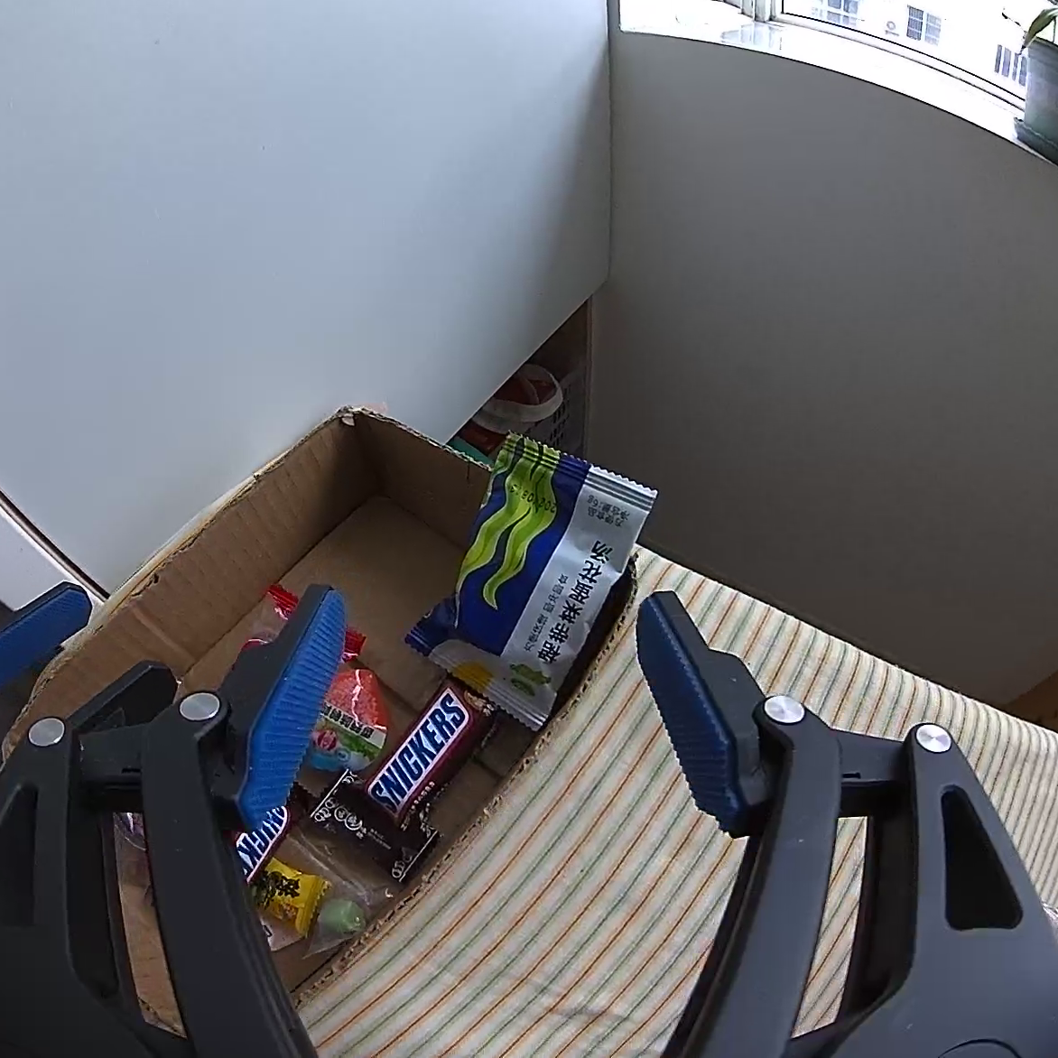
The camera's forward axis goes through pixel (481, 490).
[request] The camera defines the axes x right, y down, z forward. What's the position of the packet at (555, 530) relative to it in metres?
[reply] (0.026, 0.028, 0.206)
